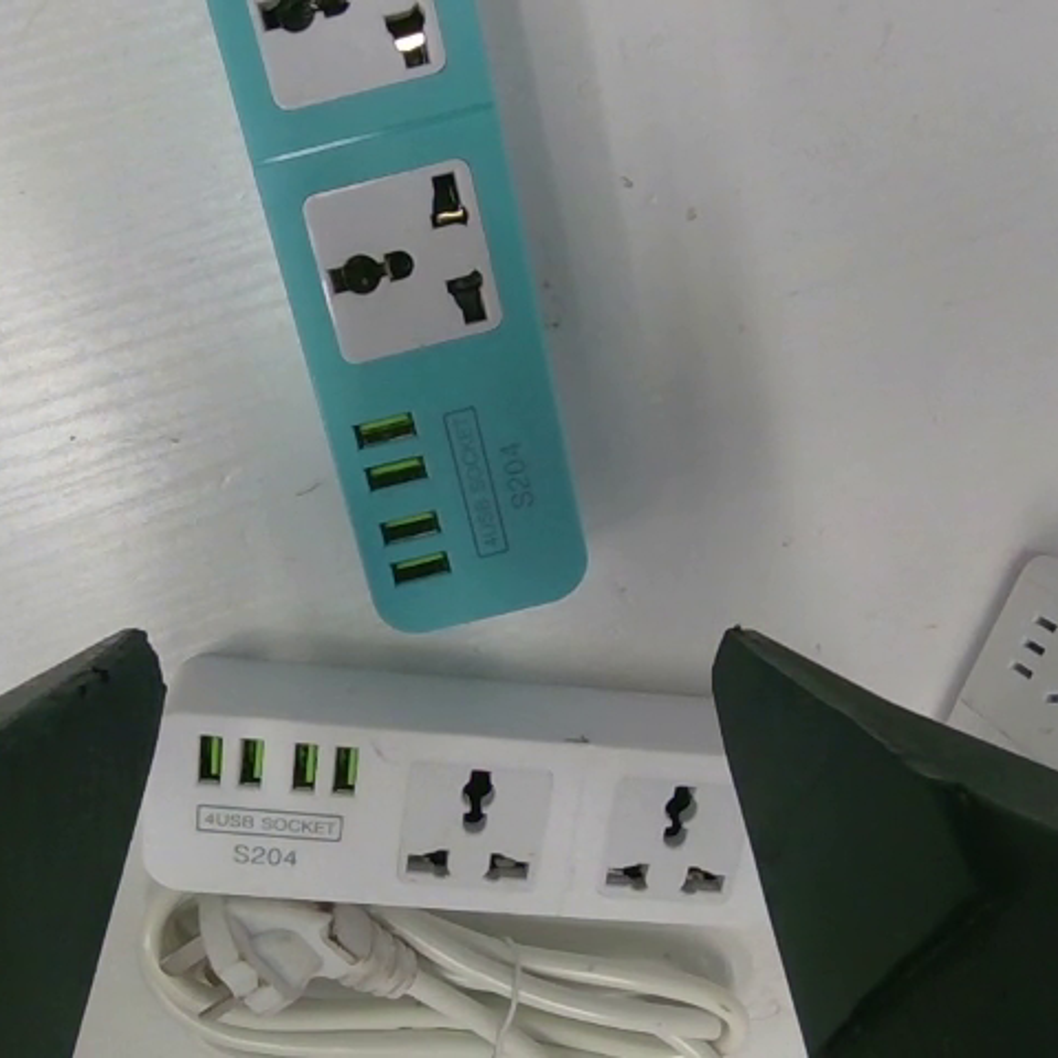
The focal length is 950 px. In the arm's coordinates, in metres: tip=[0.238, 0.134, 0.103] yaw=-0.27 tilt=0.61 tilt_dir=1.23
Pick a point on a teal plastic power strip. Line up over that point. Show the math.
Teal plastic power strip: pixel (360, 78)
Spot straight below the gripper: (427, 540)
Offset right in the image ≈ -0.011 m
Offset up in the image ≈ 0.092 m
Image right, in the arm's axes = (cos(yaw), sin(yaw)) = (cos(-0.27), sin(-0.27)) = (0.964, -0.267)
Image up, in the arm's axes = (-sin(yaw), cos(yaw)) = (0.267, 0.964)
Move = offset right × image right + offset up × image up = -0.011 × (0.964, -0.267) + 0.092 × (0.267, 0.964) = (0.014, 0.092) m
New position = tip + move = (0.238, 0.134) + (0.014, 0.092) = (0.252, 0.226) m
Distance to move = √(0.014² + 0.092²) = 0.093 m
Lined up before the move (within 0.02 m)? 0.093 ≥ 0.02, so no
